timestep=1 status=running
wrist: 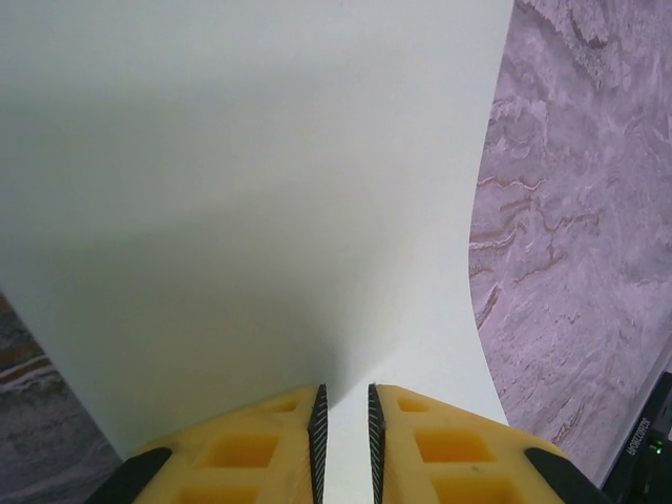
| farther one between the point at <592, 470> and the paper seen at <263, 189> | The point at <592, 470>. |
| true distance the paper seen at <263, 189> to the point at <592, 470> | 0.31 meters. |
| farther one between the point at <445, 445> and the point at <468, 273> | The point at <468, 273>. |
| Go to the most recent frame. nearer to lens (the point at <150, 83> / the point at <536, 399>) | The point at <150, 83>. |
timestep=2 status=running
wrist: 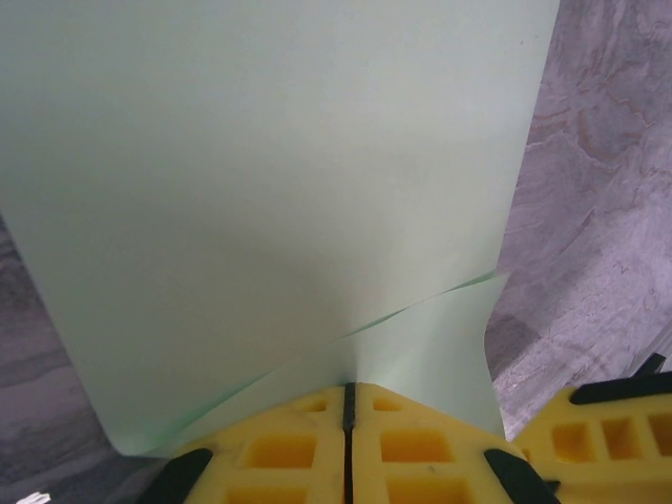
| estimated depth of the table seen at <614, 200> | 0.16 meters. |
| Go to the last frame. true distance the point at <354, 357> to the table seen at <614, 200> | 0.14 meters. |
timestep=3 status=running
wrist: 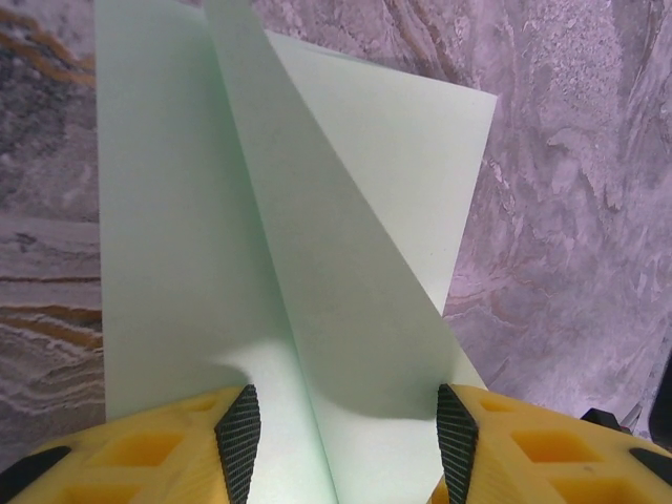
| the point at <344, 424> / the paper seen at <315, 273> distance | 0.05 meters. |
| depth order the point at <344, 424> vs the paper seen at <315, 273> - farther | The point at <344, 424>. |
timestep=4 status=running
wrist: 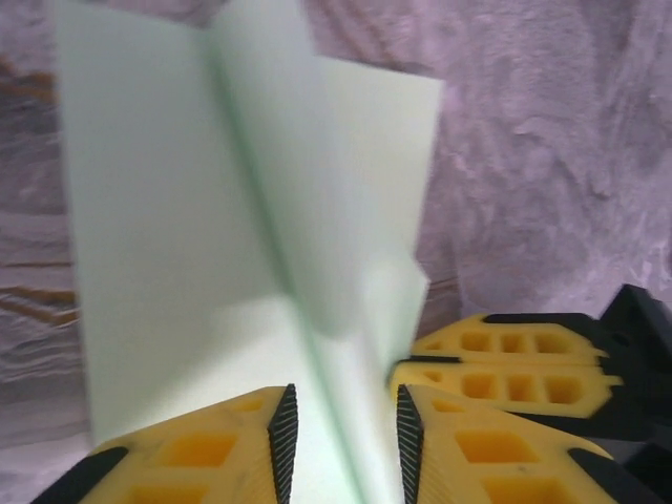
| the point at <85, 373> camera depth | 0.08 meters. |
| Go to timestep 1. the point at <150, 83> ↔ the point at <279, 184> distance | 0.03 meters. |
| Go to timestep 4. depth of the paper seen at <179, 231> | 0.09 meters. |
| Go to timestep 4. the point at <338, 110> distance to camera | 0.10 meters. |
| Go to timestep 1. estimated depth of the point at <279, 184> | 0.08 meters. |
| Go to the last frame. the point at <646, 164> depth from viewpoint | 0.26 meters. |
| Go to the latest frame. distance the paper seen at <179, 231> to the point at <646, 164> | 0.29 meters. |
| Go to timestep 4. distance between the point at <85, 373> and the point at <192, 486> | 0.04 meters. |
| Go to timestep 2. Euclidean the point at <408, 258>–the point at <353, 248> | 0.02 meters. |
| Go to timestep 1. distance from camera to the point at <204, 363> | 0.08 meters. |
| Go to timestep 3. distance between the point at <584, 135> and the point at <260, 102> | 0.16 meters. |
